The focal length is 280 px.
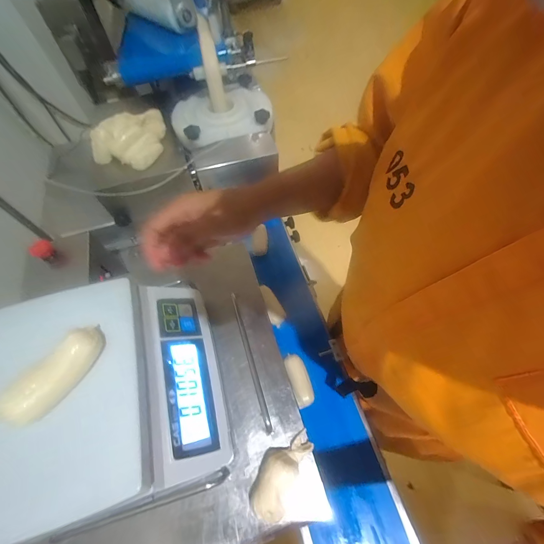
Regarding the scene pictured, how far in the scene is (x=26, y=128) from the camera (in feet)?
4.391

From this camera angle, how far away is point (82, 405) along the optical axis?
13.00 inches

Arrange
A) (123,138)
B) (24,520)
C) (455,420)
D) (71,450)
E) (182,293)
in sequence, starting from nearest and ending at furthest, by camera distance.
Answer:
(455,420) → (24,520) → (71,450) → (182,293) → (123,138)

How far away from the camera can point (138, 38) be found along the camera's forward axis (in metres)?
0.786

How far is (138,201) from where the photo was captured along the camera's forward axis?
66.2 cm

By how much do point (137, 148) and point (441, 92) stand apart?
66.3cm

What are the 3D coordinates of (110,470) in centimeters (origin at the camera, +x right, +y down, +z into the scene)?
(-18.0, 22.1, 30.9)

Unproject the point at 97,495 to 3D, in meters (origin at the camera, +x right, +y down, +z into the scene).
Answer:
(-0.183, 0.235, 0.293)

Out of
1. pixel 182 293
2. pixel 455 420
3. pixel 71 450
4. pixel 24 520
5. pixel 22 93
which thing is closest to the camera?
pixel 455 420

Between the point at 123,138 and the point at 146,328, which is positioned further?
the point at 123,138

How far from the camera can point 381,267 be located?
9.28 inches

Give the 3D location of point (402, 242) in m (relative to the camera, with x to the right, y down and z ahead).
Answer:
(0.100, -0.022, 0.213)

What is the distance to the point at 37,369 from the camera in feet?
0.863

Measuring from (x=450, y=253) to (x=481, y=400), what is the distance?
0.095 metres

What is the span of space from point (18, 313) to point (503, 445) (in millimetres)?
469

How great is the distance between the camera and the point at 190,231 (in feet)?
0.868

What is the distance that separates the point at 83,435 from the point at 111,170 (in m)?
0.569

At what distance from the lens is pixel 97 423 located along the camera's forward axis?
0.329 m

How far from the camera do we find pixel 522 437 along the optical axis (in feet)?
0.534

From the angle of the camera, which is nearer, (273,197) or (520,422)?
(520,422)

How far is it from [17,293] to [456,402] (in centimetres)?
119.9

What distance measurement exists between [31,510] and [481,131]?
495 mm

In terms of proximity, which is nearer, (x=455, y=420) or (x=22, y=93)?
(x=455, y=420)
